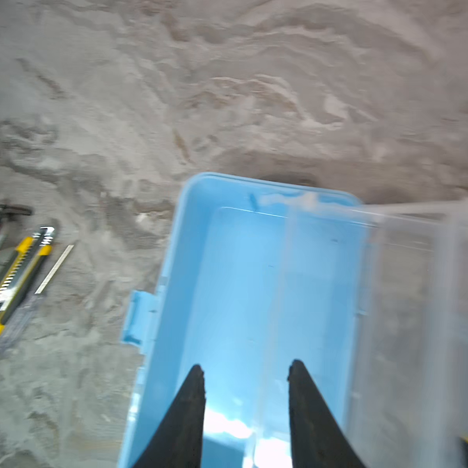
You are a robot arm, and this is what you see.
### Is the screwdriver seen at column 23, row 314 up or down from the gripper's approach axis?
down

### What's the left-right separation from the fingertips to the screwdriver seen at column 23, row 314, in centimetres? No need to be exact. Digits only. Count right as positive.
-26

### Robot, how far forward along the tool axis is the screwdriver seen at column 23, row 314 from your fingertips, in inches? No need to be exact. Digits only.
7

